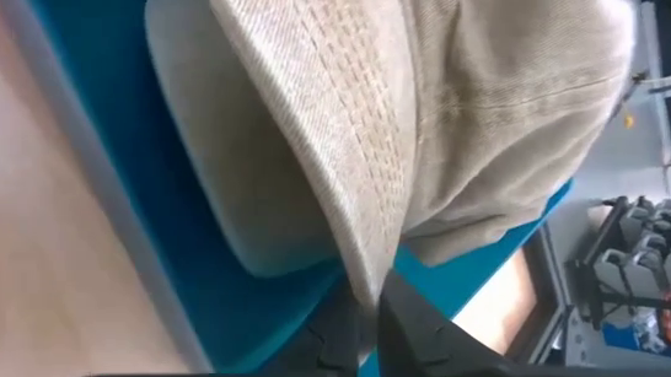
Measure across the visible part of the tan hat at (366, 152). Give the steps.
Real size ≈ 13.8 cm
Endpoints: (192, 152), (585, 152)
Size in pixels = 585 - 192 = 393 px
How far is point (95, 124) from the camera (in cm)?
14.2
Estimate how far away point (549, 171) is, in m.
0.146
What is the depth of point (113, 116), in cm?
14.5
